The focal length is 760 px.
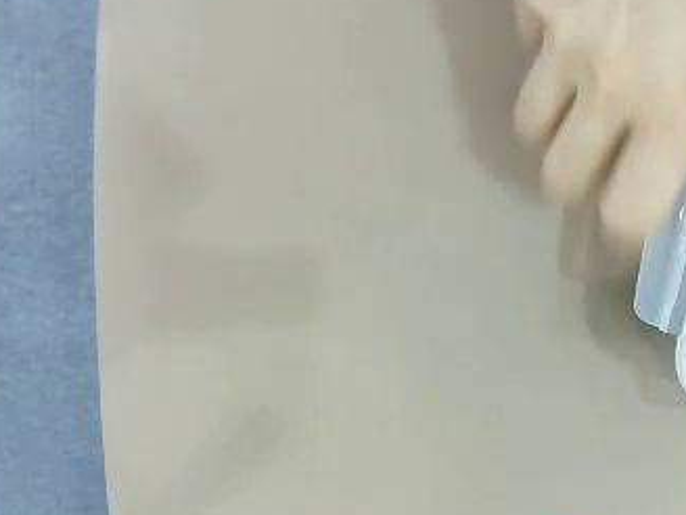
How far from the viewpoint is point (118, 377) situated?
32.1 centimetres

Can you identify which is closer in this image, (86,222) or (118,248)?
(118,248)

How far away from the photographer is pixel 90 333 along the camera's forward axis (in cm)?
119.9

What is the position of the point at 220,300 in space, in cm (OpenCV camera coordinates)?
(-5.1, 1.7, 31.6)

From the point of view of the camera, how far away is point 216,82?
0.29 m

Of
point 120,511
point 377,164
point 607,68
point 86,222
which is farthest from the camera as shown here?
point 86,222

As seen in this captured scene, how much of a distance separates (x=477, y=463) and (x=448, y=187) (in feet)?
0.43

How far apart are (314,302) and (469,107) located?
10.3 centimetres

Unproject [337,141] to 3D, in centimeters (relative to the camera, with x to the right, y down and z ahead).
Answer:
(-0.2, -4.7, 30.4)

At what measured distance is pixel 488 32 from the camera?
298 millimetres

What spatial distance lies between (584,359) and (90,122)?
0.97 metres

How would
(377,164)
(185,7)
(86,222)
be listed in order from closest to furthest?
(185,7) → (377,164) → (86,222)

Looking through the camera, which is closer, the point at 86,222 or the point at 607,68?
the point at 607,68

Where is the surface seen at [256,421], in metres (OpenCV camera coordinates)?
(-0.039, 0.073, 0.330)

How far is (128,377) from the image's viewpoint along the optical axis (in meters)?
0.32

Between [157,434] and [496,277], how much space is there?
6.53 inches

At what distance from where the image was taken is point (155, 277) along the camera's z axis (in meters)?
0.31

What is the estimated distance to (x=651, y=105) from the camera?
225 millimetres

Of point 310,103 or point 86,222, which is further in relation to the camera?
point 86,222

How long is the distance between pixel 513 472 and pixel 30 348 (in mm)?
1048

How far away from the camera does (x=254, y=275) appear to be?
0.31 metres

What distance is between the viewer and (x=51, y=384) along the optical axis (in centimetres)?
121.6

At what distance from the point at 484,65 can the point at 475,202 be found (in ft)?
0.19
